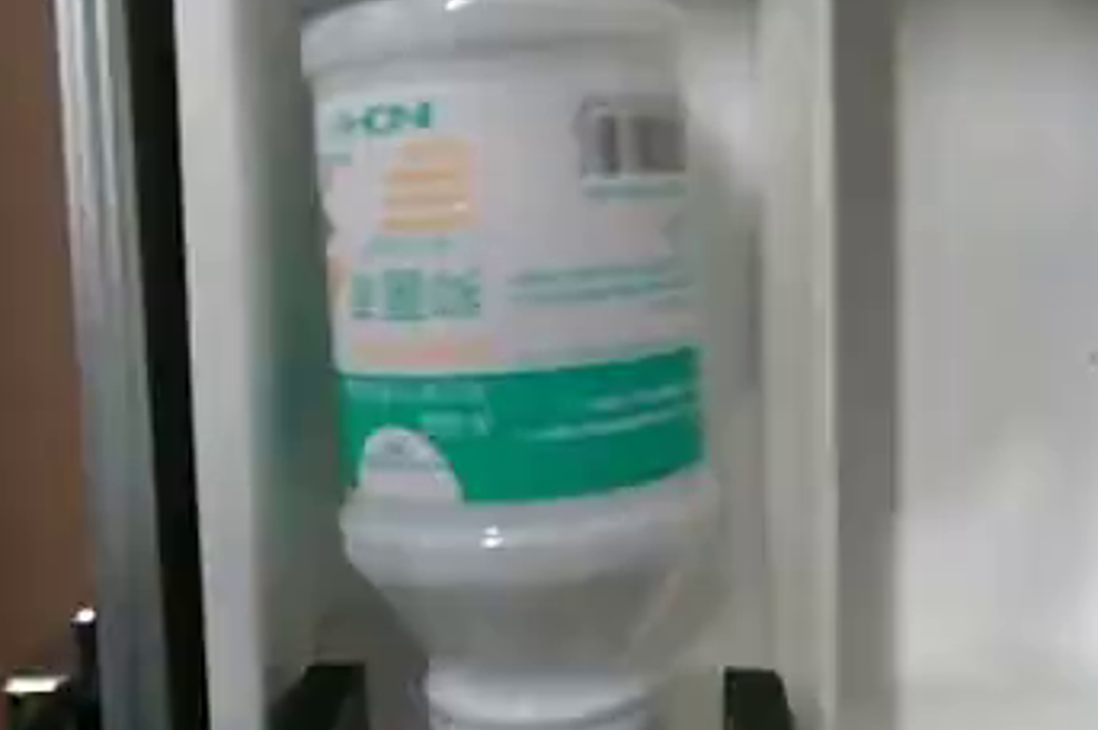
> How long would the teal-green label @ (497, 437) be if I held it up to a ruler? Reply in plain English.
Probably 4.0 centimetres.
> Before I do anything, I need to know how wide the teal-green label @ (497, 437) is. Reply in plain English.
Looks like 1.4 centimetres.
